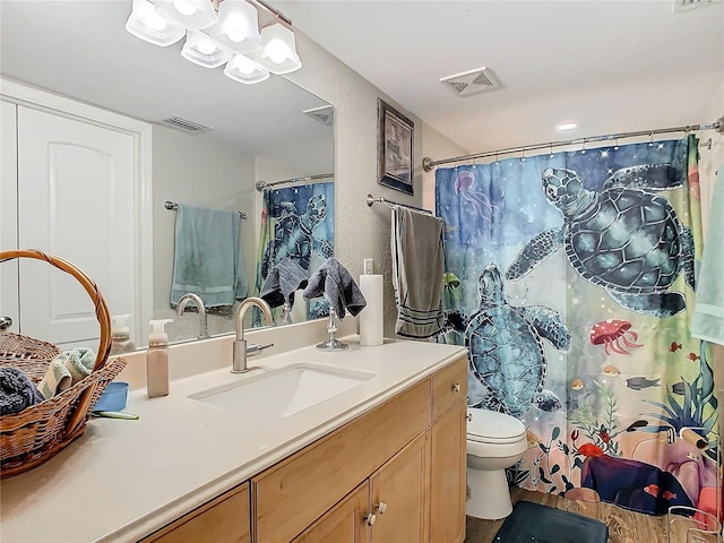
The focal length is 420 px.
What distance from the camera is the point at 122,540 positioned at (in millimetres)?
508

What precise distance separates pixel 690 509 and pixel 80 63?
2.95m

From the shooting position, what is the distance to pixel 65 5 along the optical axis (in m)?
1.02

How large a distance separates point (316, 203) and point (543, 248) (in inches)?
49.7

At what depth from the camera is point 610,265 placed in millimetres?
2078

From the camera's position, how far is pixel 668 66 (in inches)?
75.9

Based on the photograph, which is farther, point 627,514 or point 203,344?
point 627,514

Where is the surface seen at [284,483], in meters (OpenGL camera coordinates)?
(-0.14, -0.39, -0.77)

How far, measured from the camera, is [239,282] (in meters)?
1.44

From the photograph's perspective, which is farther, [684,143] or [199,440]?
[684,143]

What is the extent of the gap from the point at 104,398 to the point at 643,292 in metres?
2.23

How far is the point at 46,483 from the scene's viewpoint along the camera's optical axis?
61 cm

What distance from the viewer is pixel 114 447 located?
2.42 feet

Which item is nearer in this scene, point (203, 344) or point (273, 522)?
point (273, 522)

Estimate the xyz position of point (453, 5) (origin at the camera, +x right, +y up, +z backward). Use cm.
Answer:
(33, 96, -151)

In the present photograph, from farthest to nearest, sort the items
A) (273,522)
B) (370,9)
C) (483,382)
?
(483,382)
(370,9)
(273,522)

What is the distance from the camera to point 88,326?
102cm

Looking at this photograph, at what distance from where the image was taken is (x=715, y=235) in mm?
1731

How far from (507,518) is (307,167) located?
1.90 m

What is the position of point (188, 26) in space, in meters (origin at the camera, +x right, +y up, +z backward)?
(-0.51, 0.72, -1.22)

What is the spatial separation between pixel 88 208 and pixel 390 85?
1585 millimetres

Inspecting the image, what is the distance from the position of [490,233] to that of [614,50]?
101 cm

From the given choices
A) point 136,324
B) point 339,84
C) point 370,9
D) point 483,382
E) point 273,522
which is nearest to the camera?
point 273,522
